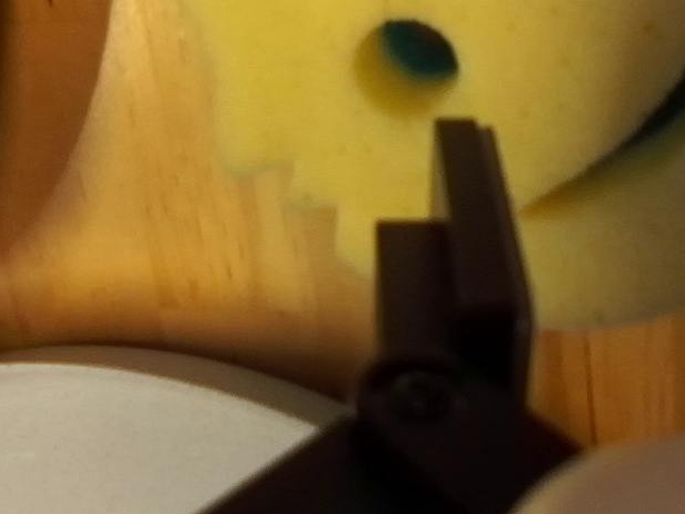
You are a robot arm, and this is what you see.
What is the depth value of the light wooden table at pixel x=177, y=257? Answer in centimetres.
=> 24.5 cm
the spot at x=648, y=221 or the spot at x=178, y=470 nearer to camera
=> the spot at x=648, y=221
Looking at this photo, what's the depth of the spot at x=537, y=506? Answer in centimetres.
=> 7.8 cm
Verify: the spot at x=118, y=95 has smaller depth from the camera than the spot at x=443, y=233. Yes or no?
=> no
